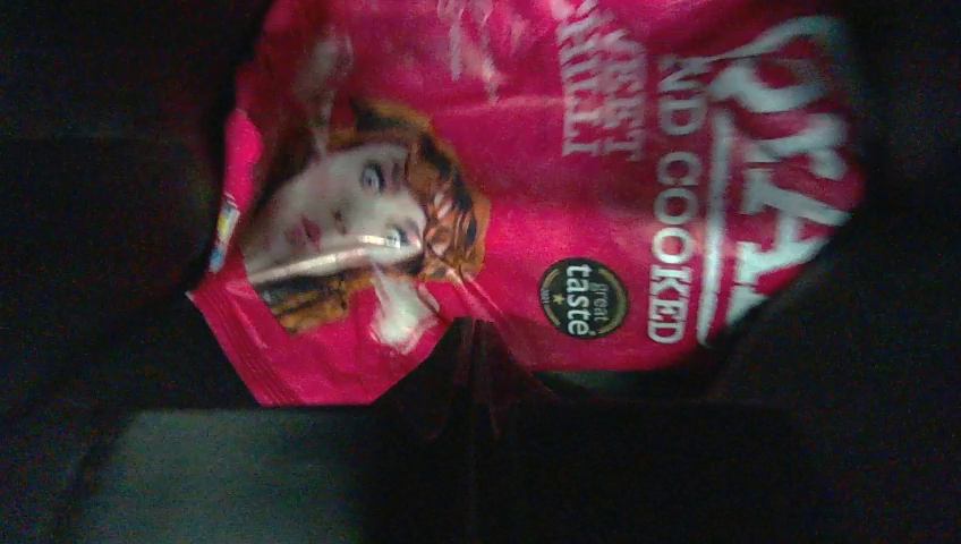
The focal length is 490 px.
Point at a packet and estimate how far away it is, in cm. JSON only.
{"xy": [559, 169], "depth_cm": 14.1}
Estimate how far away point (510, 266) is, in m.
0.146
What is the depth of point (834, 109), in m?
0.123
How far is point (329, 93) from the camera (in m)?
0.160
